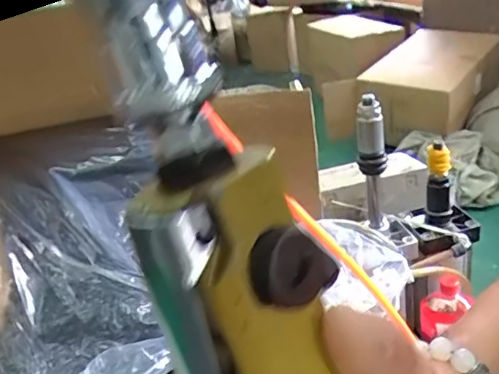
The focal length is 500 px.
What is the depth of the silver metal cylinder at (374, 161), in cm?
86.2
